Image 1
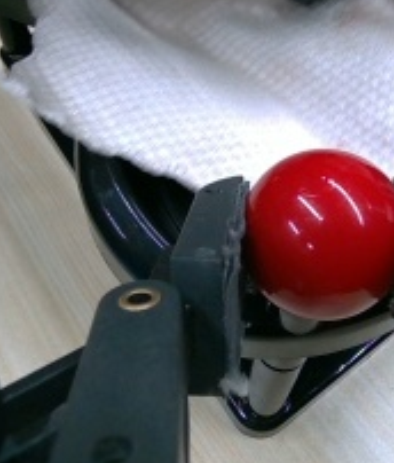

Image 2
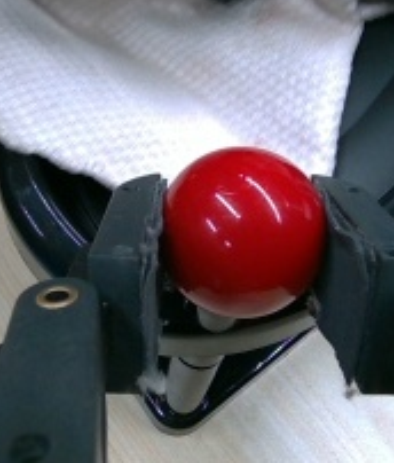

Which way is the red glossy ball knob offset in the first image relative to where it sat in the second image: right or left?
right
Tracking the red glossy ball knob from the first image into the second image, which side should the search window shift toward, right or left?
left
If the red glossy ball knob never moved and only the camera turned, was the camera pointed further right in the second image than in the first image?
yes
